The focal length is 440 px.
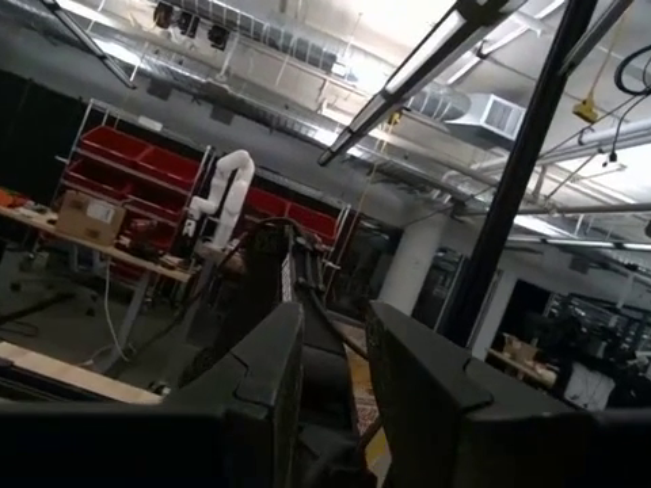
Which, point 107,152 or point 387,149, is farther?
point 387,149

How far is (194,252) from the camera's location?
2846 millimetres

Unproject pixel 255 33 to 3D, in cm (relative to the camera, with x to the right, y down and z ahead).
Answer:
(-60.3, -180.8, 373.8)

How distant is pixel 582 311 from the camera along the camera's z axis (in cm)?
491.8

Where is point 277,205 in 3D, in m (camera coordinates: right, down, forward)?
(-0.517, -0.409, 4.647)

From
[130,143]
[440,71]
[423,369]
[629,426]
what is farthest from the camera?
[130,143]

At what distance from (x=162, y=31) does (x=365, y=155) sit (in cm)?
248.3

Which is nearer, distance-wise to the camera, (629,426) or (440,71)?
(629,426)

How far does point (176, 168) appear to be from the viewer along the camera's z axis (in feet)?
14.425

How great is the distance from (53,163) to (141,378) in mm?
2506

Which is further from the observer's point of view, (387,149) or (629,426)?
(387,149)

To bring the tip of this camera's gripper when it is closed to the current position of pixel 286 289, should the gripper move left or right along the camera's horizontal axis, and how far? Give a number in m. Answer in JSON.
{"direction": "left", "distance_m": 0.047}

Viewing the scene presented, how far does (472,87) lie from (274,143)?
2124 millimetres

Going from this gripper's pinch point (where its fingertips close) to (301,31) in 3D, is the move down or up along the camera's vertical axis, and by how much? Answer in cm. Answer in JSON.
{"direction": "up", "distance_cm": 177.7}

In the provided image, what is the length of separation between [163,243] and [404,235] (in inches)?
119.41

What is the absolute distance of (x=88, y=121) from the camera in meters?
4.252

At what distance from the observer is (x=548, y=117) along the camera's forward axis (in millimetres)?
756

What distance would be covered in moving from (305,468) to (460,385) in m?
0.294

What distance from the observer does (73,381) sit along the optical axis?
77.2 centimetres

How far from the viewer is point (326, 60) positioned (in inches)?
148.31

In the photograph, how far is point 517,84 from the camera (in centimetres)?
371.2

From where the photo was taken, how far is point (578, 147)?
3.552 meters

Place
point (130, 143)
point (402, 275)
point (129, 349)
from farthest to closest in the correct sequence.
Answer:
point (402, 275), point (130, 143), point (129, 349)

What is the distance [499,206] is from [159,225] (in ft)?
9.013

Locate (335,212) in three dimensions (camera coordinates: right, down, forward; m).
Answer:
(0.103, -0.349, 4.859)

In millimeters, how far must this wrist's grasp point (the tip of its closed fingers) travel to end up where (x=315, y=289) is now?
373

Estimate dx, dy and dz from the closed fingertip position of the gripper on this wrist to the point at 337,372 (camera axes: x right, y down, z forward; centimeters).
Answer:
(0.6, 9.6, 28.7)
